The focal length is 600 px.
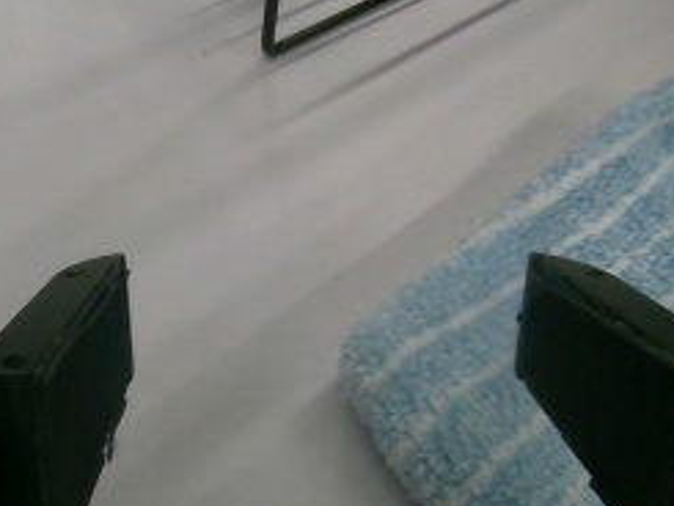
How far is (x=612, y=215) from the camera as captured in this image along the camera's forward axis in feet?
0.582

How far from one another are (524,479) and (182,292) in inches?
3.74

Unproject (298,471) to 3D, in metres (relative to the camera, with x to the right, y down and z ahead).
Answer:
(-0.009, 0.052, 0.142)

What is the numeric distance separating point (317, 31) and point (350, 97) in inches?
1.25

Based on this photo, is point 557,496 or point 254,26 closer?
point 557,496

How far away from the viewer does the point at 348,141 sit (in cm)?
19.6

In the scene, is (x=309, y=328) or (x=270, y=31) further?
(x=270, y=31)

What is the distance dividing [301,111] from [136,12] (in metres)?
0.071

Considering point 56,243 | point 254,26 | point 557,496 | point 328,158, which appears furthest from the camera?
point 254,26

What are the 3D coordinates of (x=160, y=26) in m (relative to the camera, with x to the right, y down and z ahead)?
(-0.062, -0.080, 0.205)

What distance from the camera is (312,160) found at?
18.9 cm

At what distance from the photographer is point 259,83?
201 millimetres

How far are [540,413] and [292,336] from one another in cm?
6.3

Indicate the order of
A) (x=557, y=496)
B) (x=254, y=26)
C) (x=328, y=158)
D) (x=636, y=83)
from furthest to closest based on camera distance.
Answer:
(x=636, y=83)
(x=254, y=26)
(x=328, y=158)
(x=557, y=496)

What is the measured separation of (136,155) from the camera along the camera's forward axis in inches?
6.94

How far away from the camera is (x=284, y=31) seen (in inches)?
8.46

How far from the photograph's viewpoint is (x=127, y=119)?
182mm

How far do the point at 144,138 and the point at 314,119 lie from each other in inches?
2.19

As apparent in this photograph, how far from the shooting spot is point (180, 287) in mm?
158

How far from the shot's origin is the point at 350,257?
6.86 inches

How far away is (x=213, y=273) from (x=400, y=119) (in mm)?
86

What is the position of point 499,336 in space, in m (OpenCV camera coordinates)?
(0.041, 0.022, 0.159)
